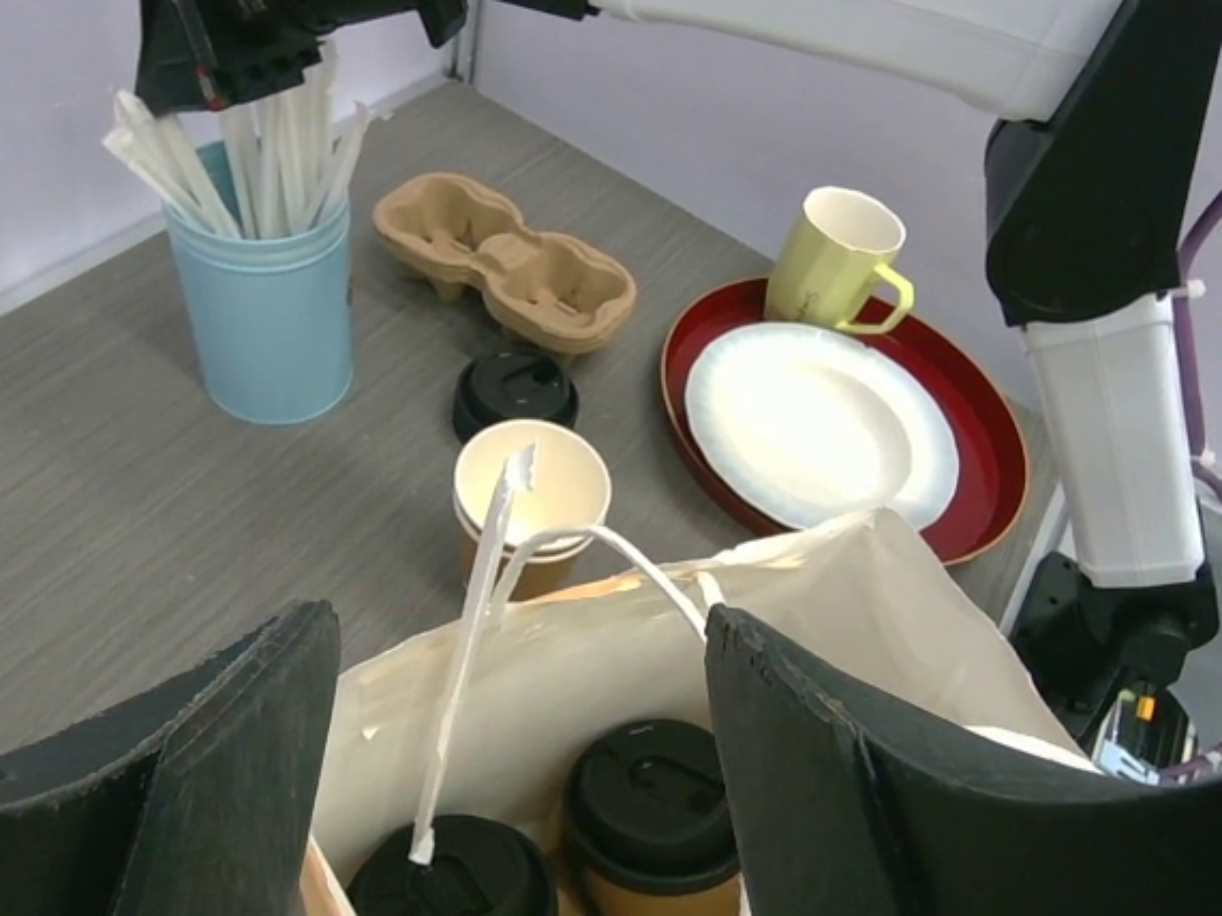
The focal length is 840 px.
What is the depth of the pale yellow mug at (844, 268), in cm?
65.4
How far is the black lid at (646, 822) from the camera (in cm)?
36.9
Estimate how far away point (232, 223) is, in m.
0.517
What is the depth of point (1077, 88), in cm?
28.7
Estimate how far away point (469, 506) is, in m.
0.452
